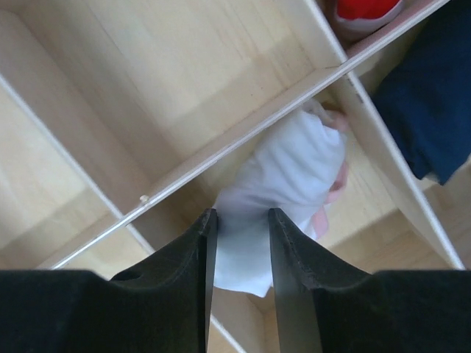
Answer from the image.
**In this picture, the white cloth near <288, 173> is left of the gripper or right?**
right

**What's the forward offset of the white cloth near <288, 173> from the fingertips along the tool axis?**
0.7 cm

